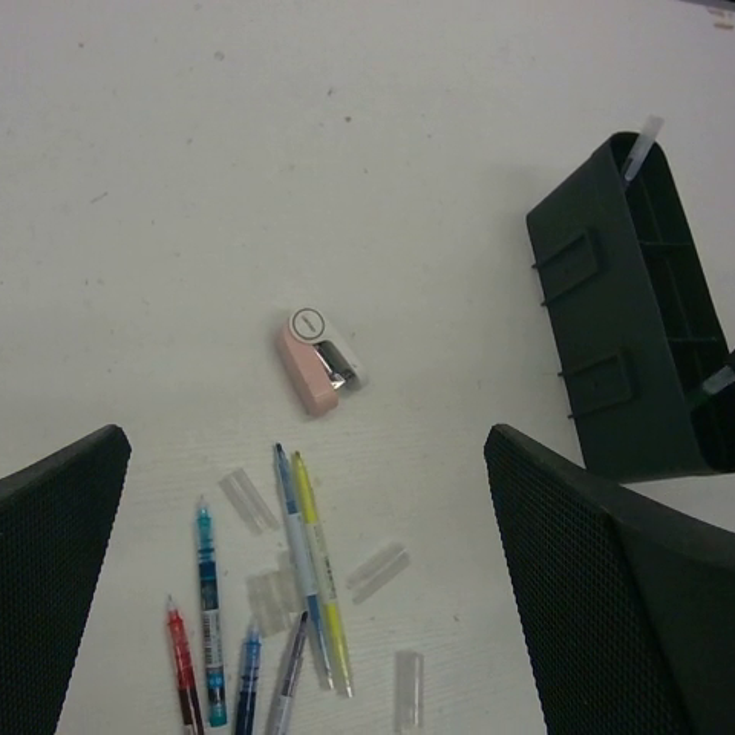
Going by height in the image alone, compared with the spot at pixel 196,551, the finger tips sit higher.
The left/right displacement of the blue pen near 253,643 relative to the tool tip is 0.036 meters left.
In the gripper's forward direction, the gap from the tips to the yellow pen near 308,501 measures 0.105 meters.
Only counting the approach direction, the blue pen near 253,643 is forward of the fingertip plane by 0.029 meters.
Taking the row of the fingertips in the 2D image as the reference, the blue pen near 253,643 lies below it.
